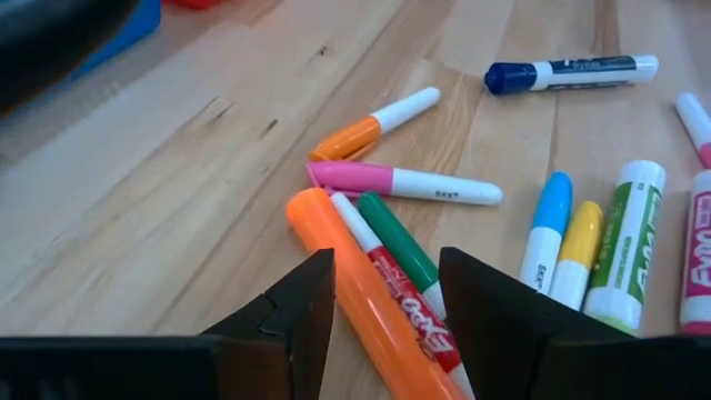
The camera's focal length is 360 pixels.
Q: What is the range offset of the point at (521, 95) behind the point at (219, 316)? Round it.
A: 10 centimetres.
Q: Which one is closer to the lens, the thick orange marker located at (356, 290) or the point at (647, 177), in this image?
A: The thick orange marker located at (356, 290).
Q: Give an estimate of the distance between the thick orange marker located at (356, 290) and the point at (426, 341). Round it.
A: 3 centimetres.
